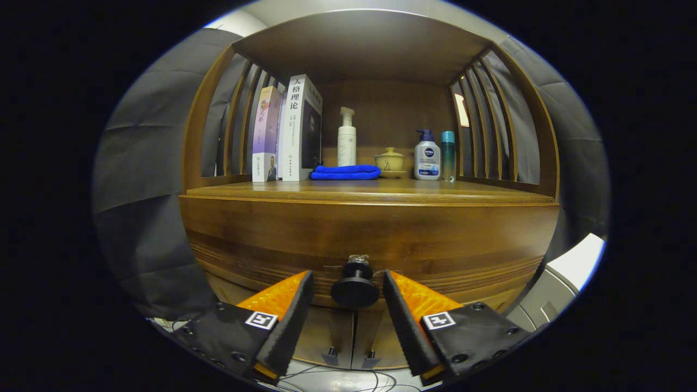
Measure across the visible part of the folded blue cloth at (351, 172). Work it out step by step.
Real size ≈ 13.6 cm
Opposite edges: (311, 172), (380, 172)
Size in the image = 380 - 311 = 69 px
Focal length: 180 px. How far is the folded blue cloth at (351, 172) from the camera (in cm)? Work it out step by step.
Distance from the camera = focal length × real size / size in the image = 180 × 13.6 / 69 = 35.5 cm
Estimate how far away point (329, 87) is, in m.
0.46
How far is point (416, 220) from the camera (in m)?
0.15
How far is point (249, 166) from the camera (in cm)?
34.5
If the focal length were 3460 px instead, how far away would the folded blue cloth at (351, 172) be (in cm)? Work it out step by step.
Distance from the camera = focal length × real size / size in the image = 3460 × 13.6 / 69 = 682.0 cm
